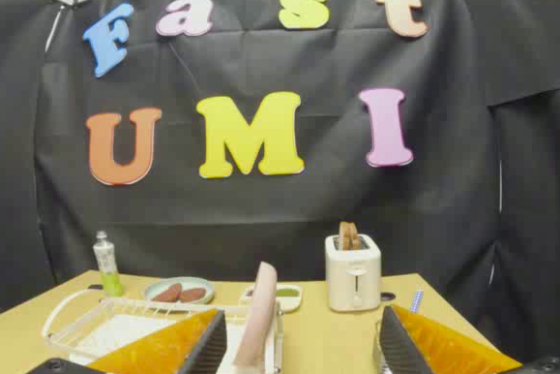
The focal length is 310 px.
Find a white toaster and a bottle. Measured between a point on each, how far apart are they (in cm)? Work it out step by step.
White toaster: at (353, 264), depth ≈ 65.8 cm
Bottle: at (103, 249), depth ≈ 69.2 cm
Gap across the image ≈ 64.8 cm
Depth gap = 69.2 - 65.8 = 3.4 cm
Straight-line distance = √(gap across the image² + depth gap²) = √(64.8² + 3.4²) = 64.9 cm
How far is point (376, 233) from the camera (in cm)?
100.2
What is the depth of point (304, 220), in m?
0.99
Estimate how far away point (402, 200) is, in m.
1.00
